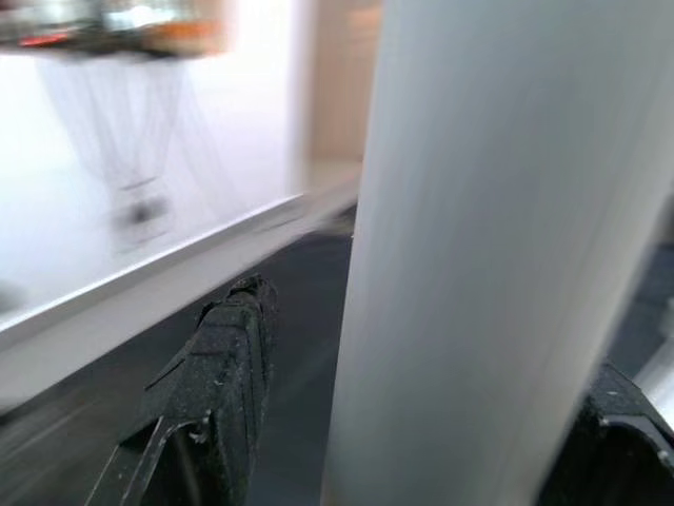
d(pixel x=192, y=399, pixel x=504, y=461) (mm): 46
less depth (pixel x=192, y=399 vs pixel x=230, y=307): pixel x=192, y=399
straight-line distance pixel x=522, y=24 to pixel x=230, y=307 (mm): 67
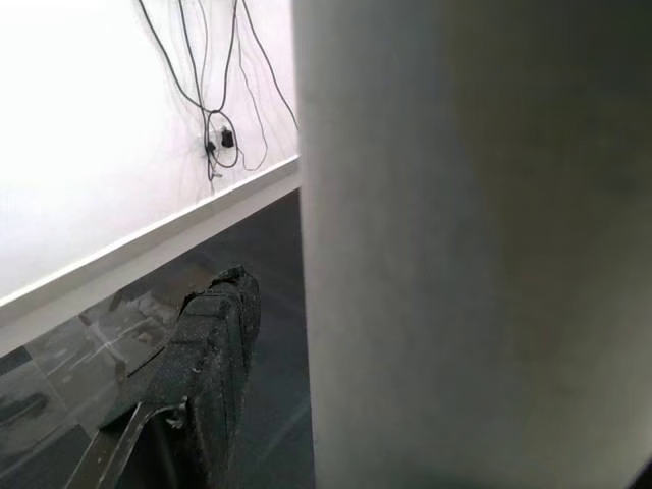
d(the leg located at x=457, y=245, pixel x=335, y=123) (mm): 19
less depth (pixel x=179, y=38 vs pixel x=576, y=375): pixel x=576, y=375
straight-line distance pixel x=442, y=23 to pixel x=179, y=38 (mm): 1195
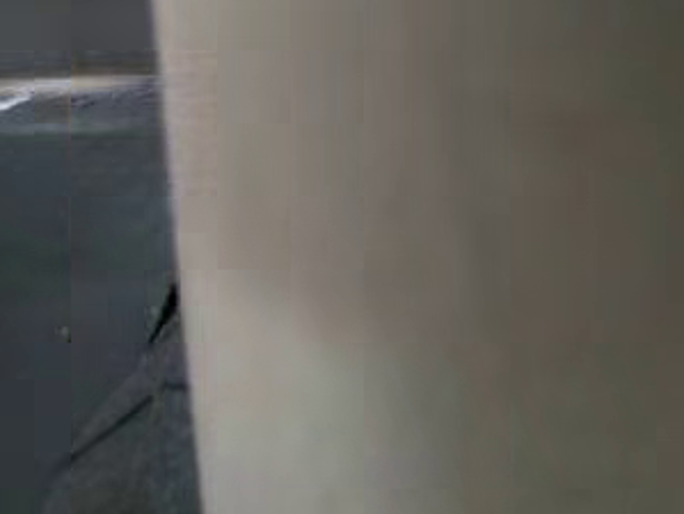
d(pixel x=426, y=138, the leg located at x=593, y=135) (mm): 8
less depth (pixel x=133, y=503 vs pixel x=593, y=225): pixel x=593, y=225
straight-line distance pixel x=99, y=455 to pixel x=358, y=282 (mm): 31
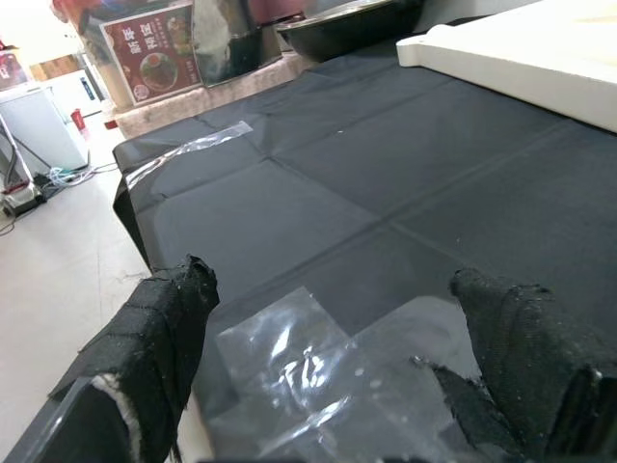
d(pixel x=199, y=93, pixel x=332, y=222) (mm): 850
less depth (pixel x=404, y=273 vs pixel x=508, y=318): pixel x=508, y=318
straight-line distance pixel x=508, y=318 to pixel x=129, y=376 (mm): 70
